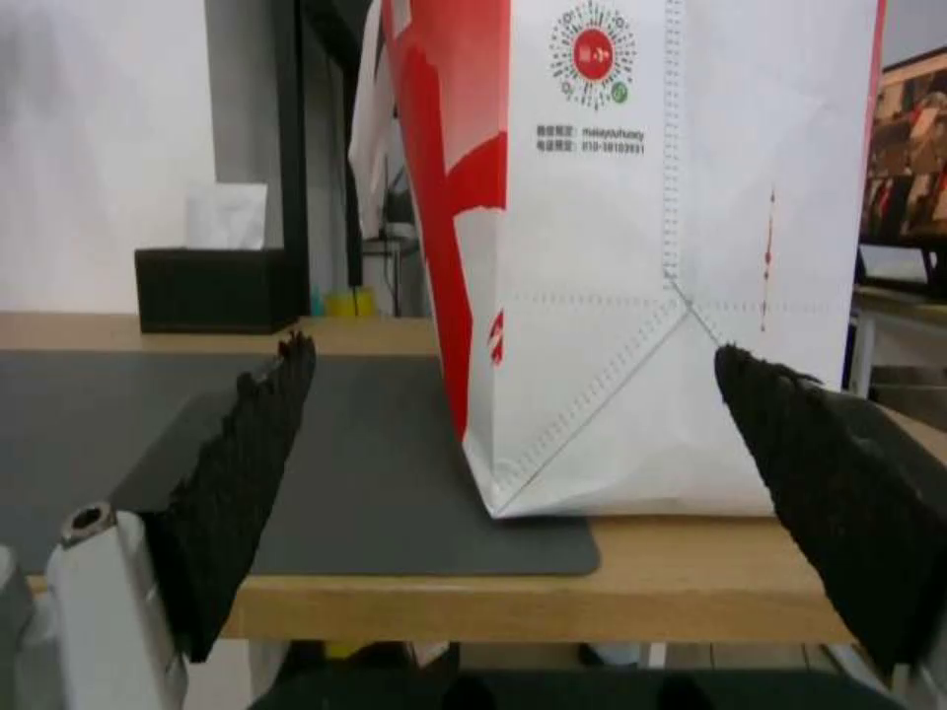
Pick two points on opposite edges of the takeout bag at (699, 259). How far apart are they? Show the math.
True size: about 25.1 cm
Opposite edges: (424, 259), (855, 259)
Size in the image = 855 - 424 = 431 px
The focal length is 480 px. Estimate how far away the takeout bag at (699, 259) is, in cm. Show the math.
Distance from the camera = focal length * true size / size in the image = 480 * 25.1 / 431 = 28.0 cm
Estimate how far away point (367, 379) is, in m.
0.527
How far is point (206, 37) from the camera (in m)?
0.783
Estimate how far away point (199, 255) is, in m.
0.698
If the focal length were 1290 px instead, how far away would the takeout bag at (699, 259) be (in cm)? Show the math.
Distance from the camera = focal length * true size / size in the image = 1290 * 25.1 / 431 = 75.1 cm
